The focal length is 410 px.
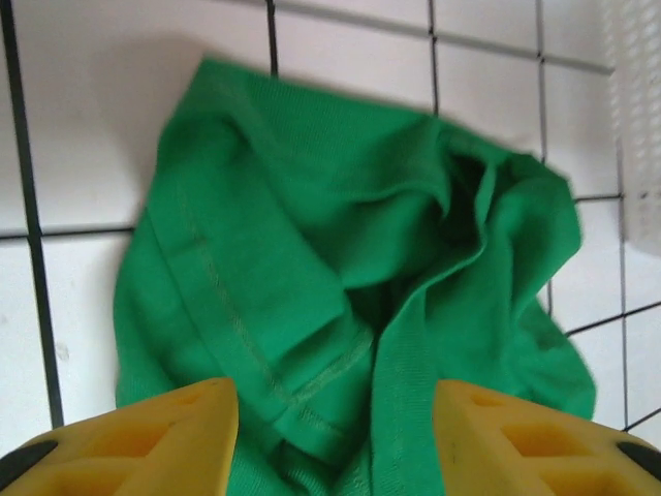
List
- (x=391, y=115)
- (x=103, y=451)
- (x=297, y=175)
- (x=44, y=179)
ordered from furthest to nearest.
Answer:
(x=391, y=115) > (x=297, y=175) > (x=44, y=179) > (x=103, y=451)

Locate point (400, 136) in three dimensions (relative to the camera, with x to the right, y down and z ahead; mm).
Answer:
(38, -60, 216)

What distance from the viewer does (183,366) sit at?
16.3 cm

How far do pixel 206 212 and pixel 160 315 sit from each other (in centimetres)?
4.5

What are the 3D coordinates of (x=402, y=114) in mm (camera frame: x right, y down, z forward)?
(40, -73, 219)

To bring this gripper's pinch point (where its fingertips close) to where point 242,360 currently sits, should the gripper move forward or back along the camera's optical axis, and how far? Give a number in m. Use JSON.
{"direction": "forward", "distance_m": 0.075}

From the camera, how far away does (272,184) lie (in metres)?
0.181

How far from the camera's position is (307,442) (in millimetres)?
188

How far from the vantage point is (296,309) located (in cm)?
17.3

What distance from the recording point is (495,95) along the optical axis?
260 millimetres

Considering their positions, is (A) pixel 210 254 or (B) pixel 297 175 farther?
(B) pixel 297 175

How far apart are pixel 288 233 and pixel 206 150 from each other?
0.048 metres

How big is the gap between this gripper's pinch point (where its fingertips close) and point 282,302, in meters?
0.082

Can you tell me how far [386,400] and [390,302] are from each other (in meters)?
0.048

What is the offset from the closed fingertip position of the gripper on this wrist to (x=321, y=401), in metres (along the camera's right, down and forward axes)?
(-0.005, 0.036, 0.095)

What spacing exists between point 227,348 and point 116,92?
0.363 feet

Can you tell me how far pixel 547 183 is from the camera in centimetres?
22.9

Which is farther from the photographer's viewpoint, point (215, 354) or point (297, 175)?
point (297, 175)

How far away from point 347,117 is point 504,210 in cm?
10.0

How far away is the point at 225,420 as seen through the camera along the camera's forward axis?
0.085m

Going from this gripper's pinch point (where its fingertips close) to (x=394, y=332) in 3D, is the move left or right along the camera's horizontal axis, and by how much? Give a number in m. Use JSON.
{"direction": "right", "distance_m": 0.030}

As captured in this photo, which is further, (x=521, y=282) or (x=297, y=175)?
(x=521, y=282)

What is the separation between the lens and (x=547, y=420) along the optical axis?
7.1 centimetres

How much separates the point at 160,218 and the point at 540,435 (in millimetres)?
143

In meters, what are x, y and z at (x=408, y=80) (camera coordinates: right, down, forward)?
(0.045, -0.095, 0.227)

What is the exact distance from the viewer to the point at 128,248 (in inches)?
6.22

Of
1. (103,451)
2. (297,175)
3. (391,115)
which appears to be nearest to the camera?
(103,451)
